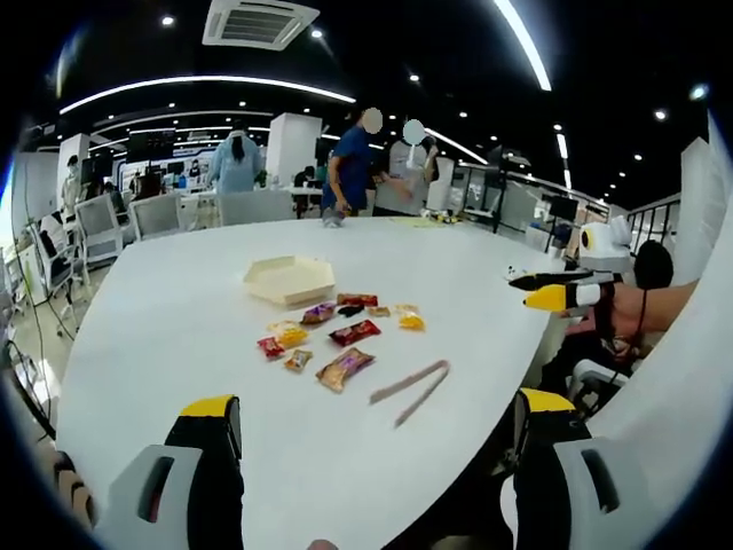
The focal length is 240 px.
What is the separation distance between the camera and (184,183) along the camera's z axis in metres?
4.332

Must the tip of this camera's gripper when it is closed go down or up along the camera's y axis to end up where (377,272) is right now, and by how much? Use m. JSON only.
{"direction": "up", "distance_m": 0.081}

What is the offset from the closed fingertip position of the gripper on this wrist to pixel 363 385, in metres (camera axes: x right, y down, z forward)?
(-0.010, 0.085, 0.176)

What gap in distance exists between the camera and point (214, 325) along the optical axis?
0.352 metres

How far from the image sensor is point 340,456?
201mm

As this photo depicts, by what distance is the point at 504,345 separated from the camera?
41.7 centimetres

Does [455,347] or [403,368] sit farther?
[455,347]

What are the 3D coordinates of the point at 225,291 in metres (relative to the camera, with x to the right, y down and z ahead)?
(-0.321, 0.018, 0.458)

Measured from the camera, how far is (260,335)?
358 millimetres

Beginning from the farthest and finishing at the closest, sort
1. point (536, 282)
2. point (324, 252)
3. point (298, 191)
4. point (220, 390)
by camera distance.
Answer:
point (298, 191), point (324, 252), point (536, 282), point (220, 390)

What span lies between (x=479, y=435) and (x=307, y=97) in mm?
5739

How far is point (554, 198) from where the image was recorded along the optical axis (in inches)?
111.78

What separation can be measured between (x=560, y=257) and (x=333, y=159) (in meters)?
1.845

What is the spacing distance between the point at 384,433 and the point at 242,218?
1.200 metres

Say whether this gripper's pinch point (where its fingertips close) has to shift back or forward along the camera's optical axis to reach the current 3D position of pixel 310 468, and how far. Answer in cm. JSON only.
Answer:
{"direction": "forward", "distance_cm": 5.8}

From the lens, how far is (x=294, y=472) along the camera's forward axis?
17.4 cm

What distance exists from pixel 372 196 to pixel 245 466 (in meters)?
1.772

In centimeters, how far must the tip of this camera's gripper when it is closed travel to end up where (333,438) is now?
15.7

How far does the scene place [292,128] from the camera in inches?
185.48

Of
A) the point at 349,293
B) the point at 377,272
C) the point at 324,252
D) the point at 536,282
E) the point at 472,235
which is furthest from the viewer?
the point at 472,235

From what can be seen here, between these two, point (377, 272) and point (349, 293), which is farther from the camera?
point (377, 272)

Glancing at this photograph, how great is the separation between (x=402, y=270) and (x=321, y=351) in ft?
1.349

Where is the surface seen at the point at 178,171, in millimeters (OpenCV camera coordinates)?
(-5193, -2983, 4384)

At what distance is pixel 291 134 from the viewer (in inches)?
187.39

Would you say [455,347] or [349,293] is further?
[349,293]

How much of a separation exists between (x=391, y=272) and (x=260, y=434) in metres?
0.545

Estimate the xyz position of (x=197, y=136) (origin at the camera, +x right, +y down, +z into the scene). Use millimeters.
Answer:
(-4919, -4103, 4533)
